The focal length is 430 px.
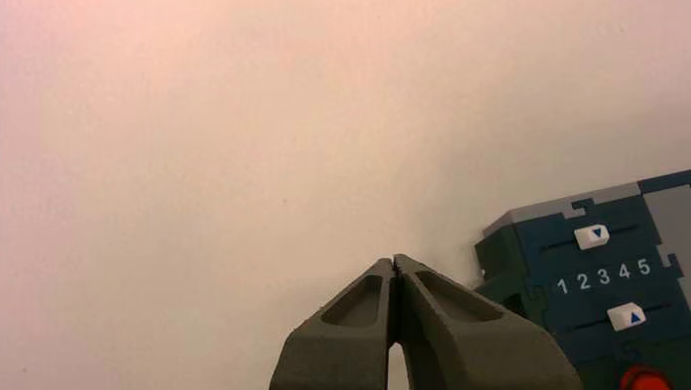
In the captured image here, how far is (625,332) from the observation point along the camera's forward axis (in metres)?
0.27

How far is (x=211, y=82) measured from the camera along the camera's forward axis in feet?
1.45

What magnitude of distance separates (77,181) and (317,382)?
1.406ft

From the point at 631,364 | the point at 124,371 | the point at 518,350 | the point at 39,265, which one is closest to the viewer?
the point at 518,350

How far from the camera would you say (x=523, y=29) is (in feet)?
1.46

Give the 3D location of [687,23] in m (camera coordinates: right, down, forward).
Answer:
(0.363, -0.183, 0.438)

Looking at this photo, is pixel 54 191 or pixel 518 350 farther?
pixel 54 191

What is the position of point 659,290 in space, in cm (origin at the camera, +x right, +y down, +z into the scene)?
(21.5, 6.5, 28.0)

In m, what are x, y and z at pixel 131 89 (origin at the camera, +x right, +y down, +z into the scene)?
(-0.215, -0.107, 0.443)

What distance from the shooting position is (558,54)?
1.422 ft

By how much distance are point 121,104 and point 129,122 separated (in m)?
0.02

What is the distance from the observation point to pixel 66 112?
1.440 ft

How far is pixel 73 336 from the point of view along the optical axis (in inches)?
14.75

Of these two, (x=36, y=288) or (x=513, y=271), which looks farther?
(x=36, y=288)

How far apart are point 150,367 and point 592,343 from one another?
0.34m

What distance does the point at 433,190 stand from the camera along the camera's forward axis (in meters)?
0.40

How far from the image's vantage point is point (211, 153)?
41.9 centimetres

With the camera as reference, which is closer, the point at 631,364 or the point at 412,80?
the point at 631,364

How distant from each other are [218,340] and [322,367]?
327 mm

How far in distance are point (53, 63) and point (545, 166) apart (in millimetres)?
507

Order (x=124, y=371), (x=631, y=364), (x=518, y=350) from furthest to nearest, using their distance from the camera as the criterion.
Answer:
1. (x=124, y=371)
2. (x=631, y=364)
3. (x=518, y=350)

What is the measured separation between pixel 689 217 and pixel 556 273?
110mm

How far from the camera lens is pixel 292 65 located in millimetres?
443
